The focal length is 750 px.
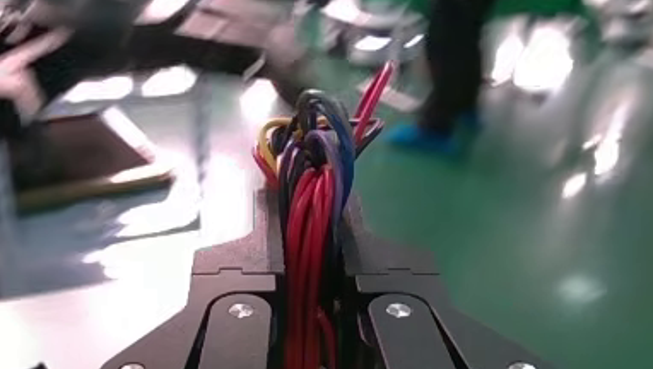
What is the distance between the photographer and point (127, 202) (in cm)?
179.5

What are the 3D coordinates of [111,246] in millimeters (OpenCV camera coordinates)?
(-502, 146, 1699)

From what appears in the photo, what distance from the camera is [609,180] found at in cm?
302.4

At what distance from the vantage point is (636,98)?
391.2cm

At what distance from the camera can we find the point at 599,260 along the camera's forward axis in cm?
246.1

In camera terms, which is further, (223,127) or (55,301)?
(223,127)

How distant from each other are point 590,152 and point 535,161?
0.280 metres

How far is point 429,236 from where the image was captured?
2.510m

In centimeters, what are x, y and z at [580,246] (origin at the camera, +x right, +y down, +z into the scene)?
(82.6, 20.7, 252.8)

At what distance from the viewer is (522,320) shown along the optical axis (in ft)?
6.981

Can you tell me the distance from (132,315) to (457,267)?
1529 mm

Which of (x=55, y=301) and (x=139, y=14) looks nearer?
(x=139, y=14)

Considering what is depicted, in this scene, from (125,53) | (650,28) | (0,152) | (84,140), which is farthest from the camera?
(650,28)

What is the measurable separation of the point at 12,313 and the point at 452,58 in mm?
2413

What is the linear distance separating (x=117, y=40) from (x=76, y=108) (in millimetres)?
1858

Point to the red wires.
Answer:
(311, 233)

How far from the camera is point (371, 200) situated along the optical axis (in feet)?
8.915

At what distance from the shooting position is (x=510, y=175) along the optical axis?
300.3 centimetres
